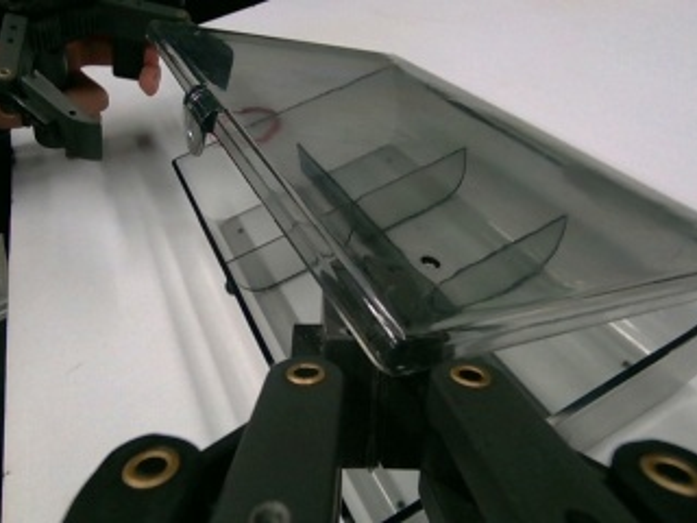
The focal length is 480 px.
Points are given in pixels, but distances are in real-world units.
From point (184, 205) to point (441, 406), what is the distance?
0.768ft

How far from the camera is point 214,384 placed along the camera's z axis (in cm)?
18.3

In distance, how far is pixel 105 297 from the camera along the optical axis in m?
0.23

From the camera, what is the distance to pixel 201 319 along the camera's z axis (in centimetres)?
20.8

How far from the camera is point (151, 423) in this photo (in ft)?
0.57

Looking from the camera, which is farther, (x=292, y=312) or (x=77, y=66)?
(x=77, y=66)

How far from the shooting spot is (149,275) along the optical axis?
0.761 feet

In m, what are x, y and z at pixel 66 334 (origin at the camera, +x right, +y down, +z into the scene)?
(-0.133, 0.034, 0.213)

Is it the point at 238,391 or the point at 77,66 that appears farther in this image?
the point at 77,66

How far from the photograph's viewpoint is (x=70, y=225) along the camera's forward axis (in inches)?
10.76

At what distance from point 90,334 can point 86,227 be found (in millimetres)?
88

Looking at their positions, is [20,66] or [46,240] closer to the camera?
[20,66]

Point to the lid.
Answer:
(462, 208)

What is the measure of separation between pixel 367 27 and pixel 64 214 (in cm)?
28.3

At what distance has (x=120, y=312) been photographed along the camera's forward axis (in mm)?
217

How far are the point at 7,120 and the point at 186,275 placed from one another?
174 millimetres

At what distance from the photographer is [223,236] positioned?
0.24 m

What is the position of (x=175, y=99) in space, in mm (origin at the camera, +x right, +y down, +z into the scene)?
(-139, -131, 370)
